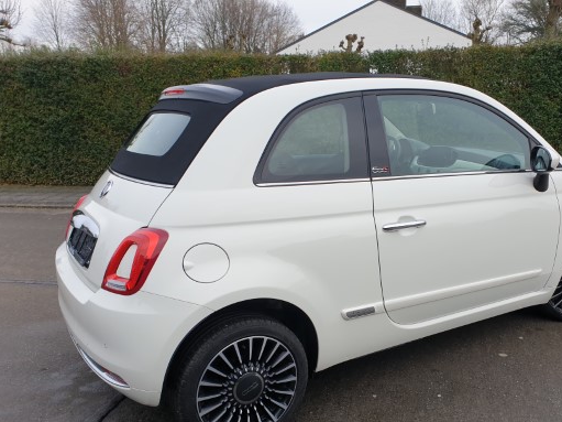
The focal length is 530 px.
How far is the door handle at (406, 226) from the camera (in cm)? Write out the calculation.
Opposite edges: (382, 229), (426, 222)
Real size ~ 19.0 cm
Size in pixels = sqrt((426 - 382)**2 + (229 - 222)**2) = 45 px
Distance from the camera = focal length * real size / size in pixels = 530 * 19.0 / 45 = 223.8 cm
